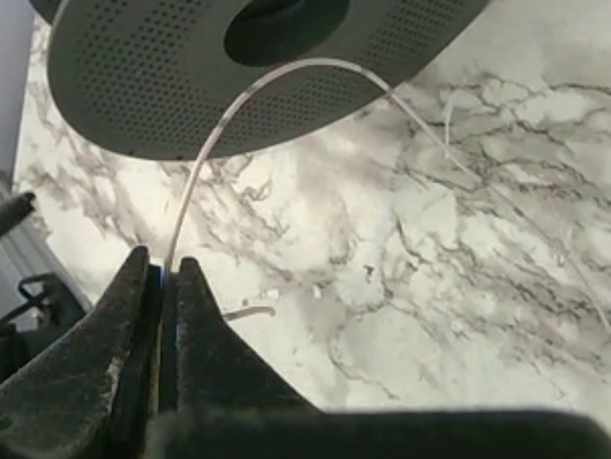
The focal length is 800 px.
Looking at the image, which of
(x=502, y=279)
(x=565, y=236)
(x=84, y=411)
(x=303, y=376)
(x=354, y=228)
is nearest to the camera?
(x=84, y=411)

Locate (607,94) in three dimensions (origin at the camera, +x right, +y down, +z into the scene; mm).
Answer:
(121, -55, 332)

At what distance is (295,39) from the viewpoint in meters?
0.344

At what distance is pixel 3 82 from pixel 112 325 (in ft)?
2.706

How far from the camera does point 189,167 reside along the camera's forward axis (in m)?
0.573

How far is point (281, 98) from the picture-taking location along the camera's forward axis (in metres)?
0.369

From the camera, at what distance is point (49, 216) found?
0.783 meters

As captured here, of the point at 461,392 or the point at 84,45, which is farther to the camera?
the point at 461,392

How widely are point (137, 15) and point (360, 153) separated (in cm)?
19.1

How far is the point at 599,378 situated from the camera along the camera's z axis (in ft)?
1.142

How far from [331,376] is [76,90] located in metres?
0.245

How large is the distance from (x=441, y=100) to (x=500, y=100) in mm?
34

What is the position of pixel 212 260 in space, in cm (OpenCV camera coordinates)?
(-6.6, 2.2, 56.2)

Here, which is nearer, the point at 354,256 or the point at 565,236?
the point at 565,236

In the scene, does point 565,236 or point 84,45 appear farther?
point 565,236

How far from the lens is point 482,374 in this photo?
0.393 meters

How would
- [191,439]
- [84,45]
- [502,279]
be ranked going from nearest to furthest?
[191,439] < [84,45] < [502,279]

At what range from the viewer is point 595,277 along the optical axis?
345mm

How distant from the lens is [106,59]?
0.291 meters

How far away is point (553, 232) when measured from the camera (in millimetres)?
357

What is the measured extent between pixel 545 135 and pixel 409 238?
0.094 m

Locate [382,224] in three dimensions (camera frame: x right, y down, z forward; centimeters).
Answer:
(4.0, -0.3, 43.3)

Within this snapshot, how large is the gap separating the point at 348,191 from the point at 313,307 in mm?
77
